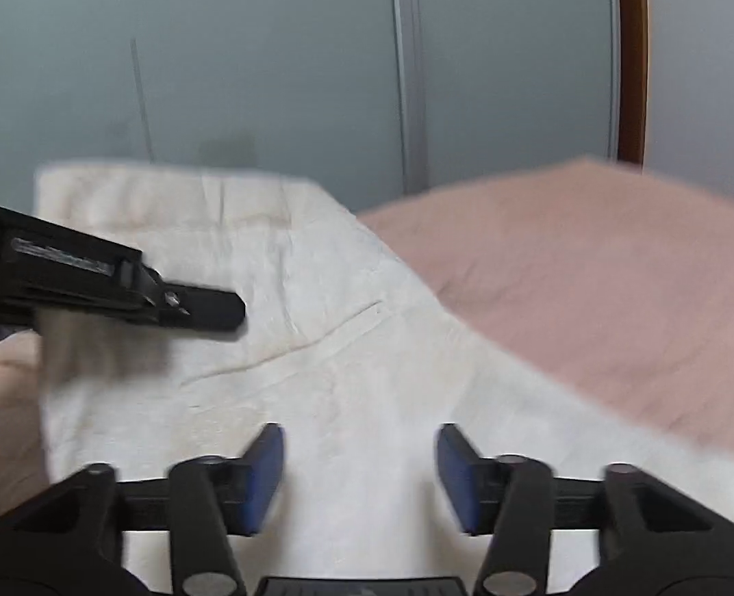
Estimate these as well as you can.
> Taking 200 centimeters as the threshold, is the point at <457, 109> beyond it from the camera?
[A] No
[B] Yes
[A]
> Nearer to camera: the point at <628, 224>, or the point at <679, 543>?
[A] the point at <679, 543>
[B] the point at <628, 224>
[A]
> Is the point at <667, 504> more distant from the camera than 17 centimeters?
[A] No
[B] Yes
[A]
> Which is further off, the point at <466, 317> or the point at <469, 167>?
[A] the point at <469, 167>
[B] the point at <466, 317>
[A]
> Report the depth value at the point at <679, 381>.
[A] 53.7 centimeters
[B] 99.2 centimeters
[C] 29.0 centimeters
[C]
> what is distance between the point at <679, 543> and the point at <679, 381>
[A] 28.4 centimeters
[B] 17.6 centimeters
[A]
